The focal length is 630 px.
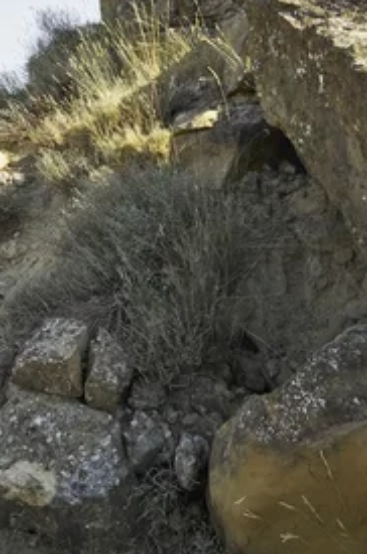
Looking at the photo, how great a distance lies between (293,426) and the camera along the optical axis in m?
1.64

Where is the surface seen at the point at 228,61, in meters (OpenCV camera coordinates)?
(0.27, -1.27, 3.60)

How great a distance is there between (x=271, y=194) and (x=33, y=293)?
115cm

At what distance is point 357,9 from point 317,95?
318 millimetres

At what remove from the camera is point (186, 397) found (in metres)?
2.21

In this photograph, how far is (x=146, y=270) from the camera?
2518 millimetres

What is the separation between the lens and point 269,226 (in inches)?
102

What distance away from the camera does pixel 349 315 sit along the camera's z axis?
2.17m

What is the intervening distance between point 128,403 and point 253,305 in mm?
599

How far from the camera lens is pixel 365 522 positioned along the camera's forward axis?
5.39 ft

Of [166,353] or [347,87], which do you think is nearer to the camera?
[347,87]

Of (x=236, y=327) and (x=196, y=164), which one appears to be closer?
(x=236, y=327)

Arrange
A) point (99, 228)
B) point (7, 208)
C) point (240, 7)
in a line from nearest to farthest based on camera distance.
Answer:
point (99, 228) < point (7, 208) < point (240, 7)

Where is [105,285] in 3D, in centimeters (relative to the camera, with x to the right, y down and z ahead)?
(-32, 3, 264)

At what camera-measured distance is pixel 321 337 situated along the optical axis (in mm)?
2249

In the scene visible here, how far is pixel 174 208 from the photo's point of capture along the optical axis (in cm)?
271

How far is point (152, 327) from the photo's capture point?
225cm

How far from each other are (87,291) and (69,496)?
886 mm

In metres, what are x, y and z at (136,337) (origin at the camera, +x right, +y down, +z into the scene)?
(-0.17, 0.21, 2.32)

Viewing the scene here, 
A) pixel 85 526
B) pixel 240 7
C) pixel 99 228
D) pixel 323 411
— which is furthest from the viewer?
pixel 240 7

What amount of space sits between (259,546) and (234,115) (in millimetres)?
2010

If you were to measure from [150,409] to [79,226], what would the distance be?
1091mm
